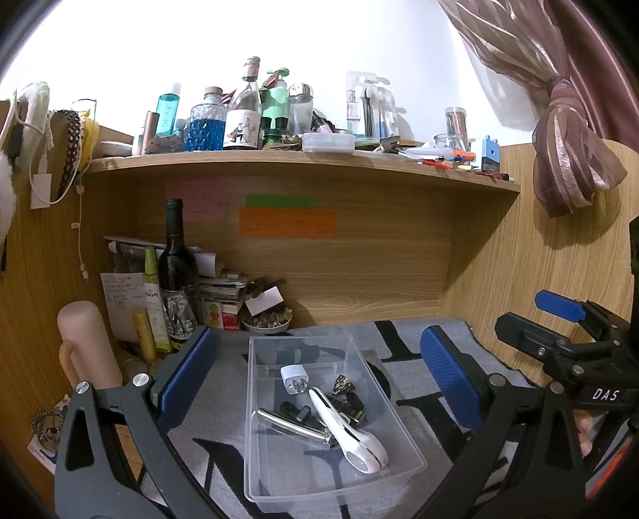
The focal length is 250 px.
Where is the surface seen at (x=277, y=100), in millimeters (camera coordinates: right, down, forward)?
(-77, -289, 376)

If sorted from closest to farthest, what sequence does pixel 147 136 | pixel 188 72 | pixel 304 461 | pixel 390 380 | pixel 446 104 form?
pixel 304 461 → pixel 147 136 → pixel 390 380 → pixel 188 72 → pixel 446 104

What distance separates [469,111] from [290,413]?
2.573 ft

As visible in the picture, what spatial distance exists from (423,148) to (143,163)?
0.428 metres

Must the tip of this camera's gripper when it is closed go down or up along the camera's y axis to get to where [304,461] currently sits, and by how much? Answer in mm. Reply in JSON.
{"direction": "down", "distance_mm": 203}

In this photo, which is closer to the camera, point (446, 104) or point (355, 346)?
point (355, 346)

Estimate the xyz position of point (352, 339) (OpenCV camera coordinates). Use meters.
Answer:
(0.052, 0.127, 0.369)

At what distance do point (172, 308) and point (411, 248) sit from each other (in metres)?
0.518

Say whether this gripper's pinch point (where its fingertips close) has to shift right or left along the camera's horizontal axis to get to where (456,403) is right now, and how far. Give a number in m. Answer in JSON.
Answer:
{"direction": "right", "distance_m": 0.052}

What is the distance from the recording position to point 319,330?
51.5 centimetres

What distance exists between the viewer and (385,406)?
0.237 meters

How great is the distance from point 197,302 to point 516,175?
2.031 feet

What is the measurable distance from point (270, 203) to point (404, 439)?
0.472 m

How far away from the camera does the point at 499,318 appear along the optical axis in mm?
116

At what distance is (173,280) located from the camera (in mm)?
319

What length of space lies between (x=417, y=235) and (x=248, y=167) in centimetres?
41.7

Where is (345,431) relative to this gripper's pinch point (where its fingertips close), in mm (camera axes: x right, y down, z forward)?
(30, 162, 97)

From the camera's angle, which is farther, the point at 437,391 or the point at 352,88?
the point at 352,88

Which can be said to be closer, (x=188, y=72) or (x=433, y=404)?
(x=433, y=404)

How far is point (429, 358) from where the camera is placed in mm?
98

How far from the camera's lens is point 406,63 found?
46.1 cm

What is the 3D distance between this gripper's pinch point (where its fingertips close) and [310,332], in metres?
0.382

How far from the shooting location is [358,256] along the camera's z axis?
553mm

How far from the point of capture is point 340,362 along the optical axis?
38.7 centimetres

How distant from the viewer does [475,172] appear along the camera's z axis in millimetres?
339

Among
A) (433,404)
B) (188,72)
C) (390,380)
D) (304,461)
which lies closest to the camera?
(304,461)

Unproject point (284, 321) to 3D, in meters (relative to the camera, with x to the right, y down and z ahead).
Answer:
(-0.072, 0.129, 0.487)
